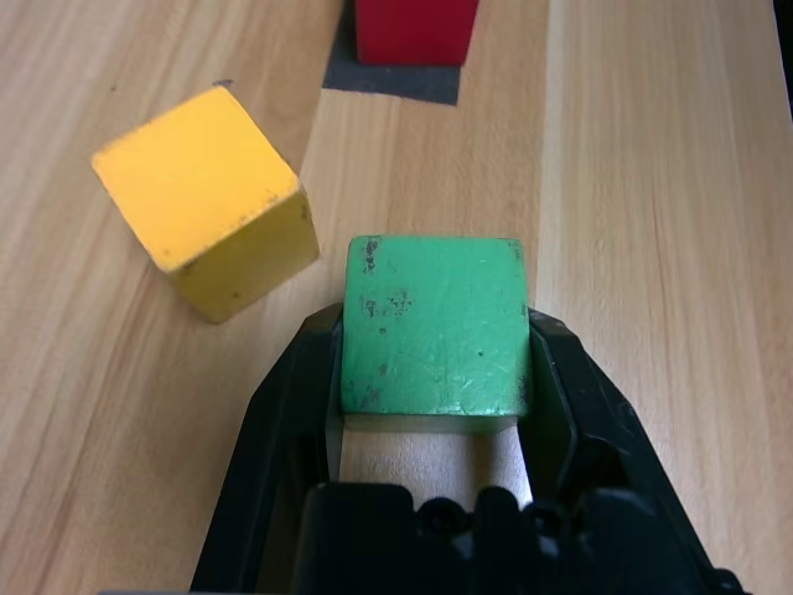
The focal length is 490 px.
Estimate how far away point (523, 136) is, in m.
0.17
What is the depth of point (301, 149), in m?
0.17
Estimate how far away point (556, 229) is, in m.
0.16
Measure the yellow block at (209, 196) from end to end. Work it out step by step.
Actual size ~ 5.2 cm
Endpoints: (157, 119), (271, 287)
Size in the image = sqrt((271 - 157)**2 + (287 - 119)**2) = 203 px
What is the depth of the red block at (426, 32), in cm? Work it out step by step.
Actual size ~ 3.9 cm
Endpoints: (357, 32), (471, 32)
Size in the image = 471 - 357 = 114 px
Depth = focal length * actual size / size in the image = 490 * 3.9 / 114 = 16.8 cm
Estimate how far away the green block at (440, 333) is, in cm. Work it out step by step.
Actual size ~ 3.8 cm
Endpoints: (345, 332), (528, 335)
Size in the image = sqrt((528 - 345)**2 + (335 - 332)**2) = 183 px
Depth = focal length * actual size / size in the image = 490 * 3.8 / 183 = 10.2 cm
